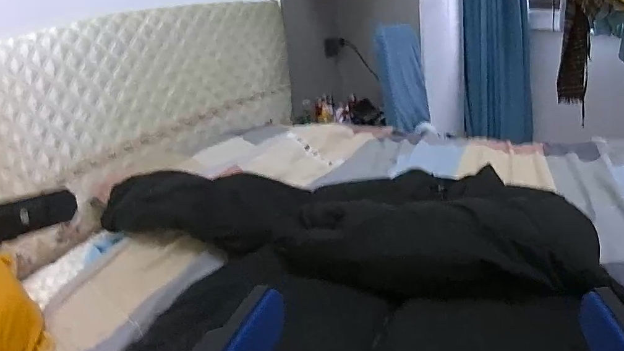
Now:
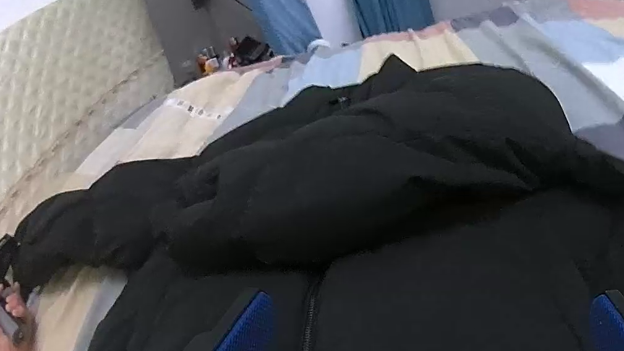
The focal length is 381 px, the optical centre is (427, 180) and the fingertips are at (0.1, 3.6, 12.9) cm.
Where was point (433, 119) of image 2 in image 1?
[506, 225]
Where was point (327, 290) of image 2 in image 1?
[399, 315]
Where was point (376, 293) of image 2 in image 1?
[434, 326]
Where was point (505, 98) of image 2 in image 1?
[560, 225]
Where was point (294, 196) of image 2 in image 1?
[400, 249]
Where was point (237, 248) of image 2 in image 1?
[349, 268]
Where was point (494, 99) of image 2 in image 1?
[552, 225]
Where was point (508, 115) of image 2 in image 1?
[557, 238]
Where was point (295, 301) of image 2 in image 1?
[370, 316]
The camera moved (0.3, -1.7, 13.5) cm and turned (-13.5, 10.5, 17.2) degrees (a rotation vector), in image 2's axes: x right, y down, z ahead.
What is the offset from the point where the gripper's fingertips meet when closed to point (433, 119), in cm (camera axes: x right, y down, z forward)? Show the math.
Same point in image 1: (506, 225)
Lens distortion: small
Corrected for the turn = (506, 225) rotated by (13.5, -10.5, -17.2) degrees = (432, 121)
Shift in y = 121 - 119 = 2 px, too small to triangulate
Depth by eye ≈ 28.9 cm
Right of the camera = (x - centre x) × depth / focal length = (433 - 427) × 28.9 / 381 = 0.5 cm
Down from the camera = (y - centre y) × depth / focal length = (119 - 180) × 28.9 / 381 = -4.6 cm
From the fingertips = (right, down, depth) - fingertips = (0.5, -4.6, 28.9) - (0.1, 3.6, 12.9) = (0.4, -8.2, 16.0) cm
Would the fingertips close on that exact spot? no
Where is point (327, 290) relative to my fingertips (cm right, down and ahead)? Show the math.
Same point in image 1: (399, 315)
Lens distortion: small
Corrected for the turn = (399, 315) rotated by (13.5, -10.5, -17.2) degrees = (359, 235)
Shift in y = 235 - 290 = -55 px
Pixels from centre = 235 - 180 = 55 px
Depth = (focal length × move down - pixels from centre × move ahead) / shift = (381 × (-1.7) - 55 × 13.5) / (-55) = (-647.7 - 742.5) / (-55) = -1390.2 / (-55) = 25.3 cm
Right of the camera ≈ -7.0 cm
Down from the camera ≈ 7.7 cm
From the fingertips = (right, down, depth) - fingertips = (-7.0, 7.7, 25.3) - (0.1, 3.6, 12.9) = (-7.1, 4.1, 12.4) cm
Would the fingertips close on that exact spot? no
